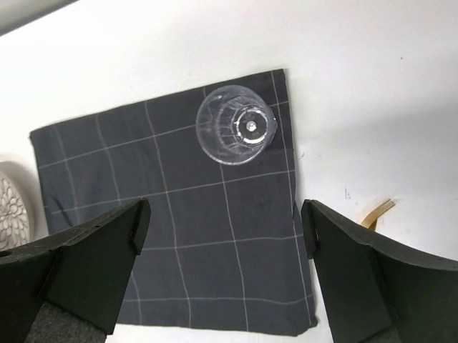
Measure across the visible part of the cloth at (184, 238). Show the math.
Physical span ~ 36.8 cm
Endpoints: (156, 98), (202, 328)
Span in the image = sqrt((202 - 156)**2 + (328 - 98)**2) = 235 px
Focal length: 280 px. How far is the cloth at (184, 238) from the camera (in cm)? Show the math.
Distance = focal length * physical span / span in the image = 280 * 36.8 / 235 = 43.8 cm
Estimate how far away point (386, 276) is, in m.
0.071
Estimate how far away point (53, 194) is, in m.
0.512
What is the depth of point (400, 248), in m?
0.085
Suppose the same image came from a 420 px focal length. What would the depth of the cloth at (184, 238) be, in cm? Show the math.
Distance = focal length * physical span / span in the image = 420 * 36.8 / 235 = 65.8 cm
